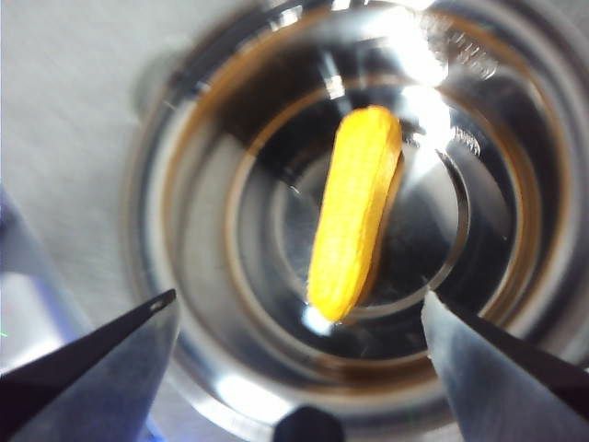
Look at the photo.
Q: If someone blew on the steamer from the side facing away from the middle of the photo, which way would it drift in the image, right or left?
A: right
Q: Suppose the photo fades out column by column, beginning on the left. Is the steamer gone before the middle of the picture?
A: yes
